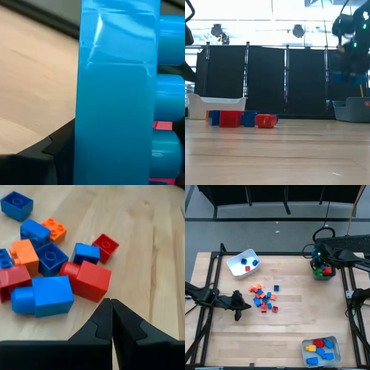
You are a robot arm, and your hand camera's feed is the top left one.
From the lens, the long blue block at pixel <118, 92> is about seven centimetres away.
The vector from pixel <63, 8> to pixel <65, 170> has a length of thirty centimetres.
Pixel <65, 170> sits seven centimetres from the camera.
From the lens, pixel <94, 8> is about seven centimetres away.
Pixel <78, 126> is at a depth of eight centimetres.
